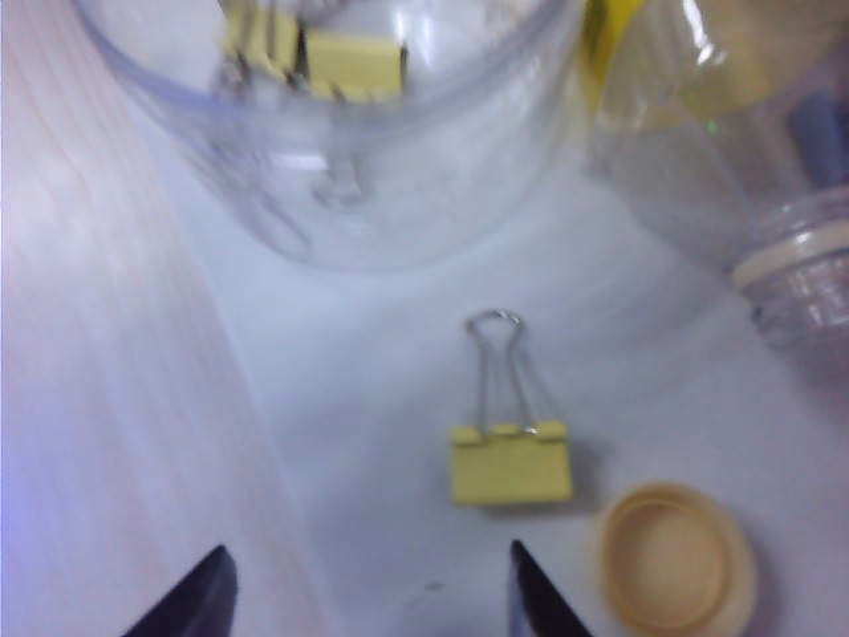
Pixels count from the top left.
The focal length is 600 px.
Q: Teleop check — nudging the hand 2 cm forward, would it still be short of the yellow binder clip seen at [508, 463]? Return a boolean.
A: True
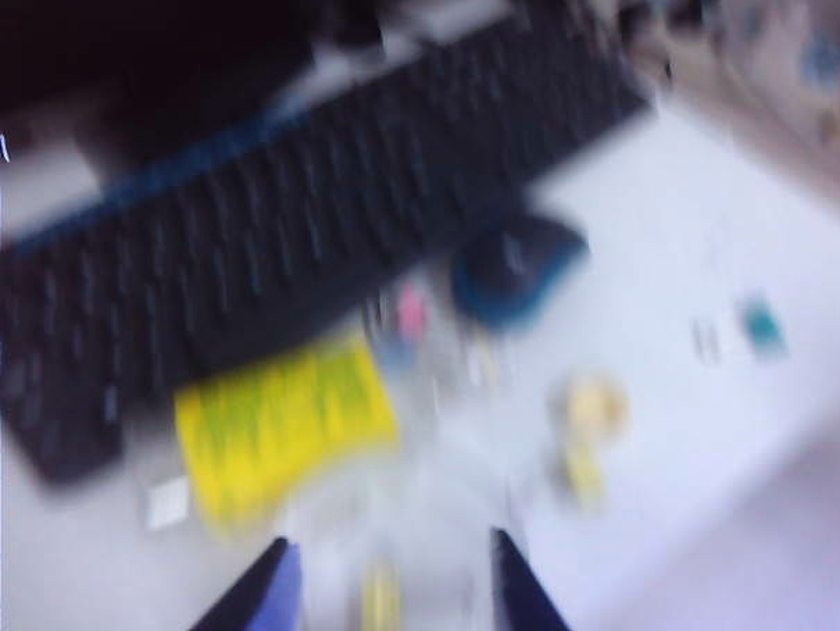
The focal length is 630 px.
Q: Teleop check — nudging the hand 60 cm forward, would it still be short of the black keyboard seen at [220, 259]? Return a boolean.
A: False
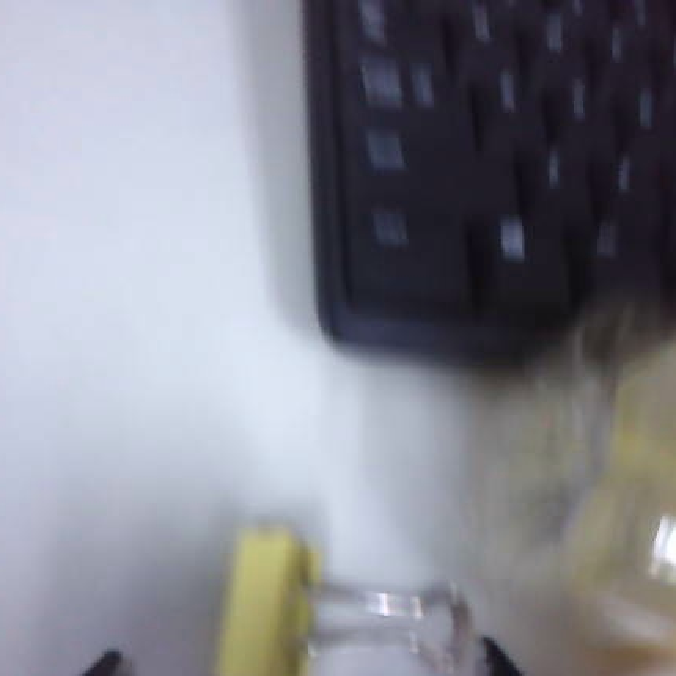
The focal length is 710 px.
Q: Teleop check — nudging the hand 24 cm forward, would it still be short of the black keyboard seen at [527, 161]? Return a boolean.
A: False
